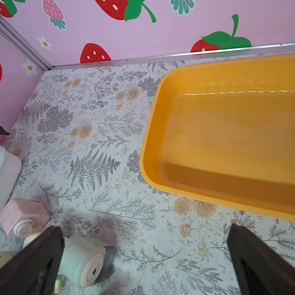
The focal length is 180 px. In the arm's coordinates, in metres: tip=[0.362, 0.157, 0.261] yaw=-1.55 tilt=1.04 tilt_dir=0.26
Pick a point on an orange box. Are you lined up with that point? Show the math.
Orange box: at (277, 136)
Spot straight below the gripper: (199, 246)
Offset right in the picture ≈ 0.160 m
Offset up in the picture ≈ 0.162 m
Picture right, in the arm's axes = (cos(yaw), sin(yaw)) = (cos(-1.55), sin(-1.55)) = (0.021, -1.000)
Picture up, in the arm's axes = (-sin(yaw), cos(yaw)) = (1.000, 0.021)
Move = offset right × picture right + offset up × picture up = 0.160 × (0.021, -1.000) + 0.162 × (1.000, 0.021) = (0.165, -0.157) m
Goal = tip + move = (0.362, 0.157) + (0.165, -0.157) = (0.527, 0.000) m
Length of the move = √(0.165² + (-0.157)²) = 0.228 m
Lined up (within 0.02 m)? 0.228 ≥ 0.02, so no
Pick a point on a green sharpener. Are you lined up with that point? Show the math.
Green sharpener: at (84, 260)
Spot straight below the gripper: (199, 246)
Offset right in the picture ≈ -0.164 m
Offset up in the picture ≈ -0.021 m
Picture right, in the arm's axes = (cos(yaw), sin(yaw)) = (cos(-1.55), sin(-1.55)) = (0.021, -1.000)
Picture up, in the arm's axes = (-sin(yaw), cos(yaw)) = (1.000, 0.021)
Move = offset right × picture right + offset up × picture up = -0.164 × (0.021, -1.000) + (-0.021) × (1.000, 0.021) = (-0.024, 0.164) m
Goal = tip + move = (0.362, 0.157) + (-0.024, 0.164) = (0.338, 0.321) m
Length of the move = √((-0.024)² + 0.164²) = 0.166 m
Lined up (within 0.02 m)? 0.166 ≥ 0.02, so no
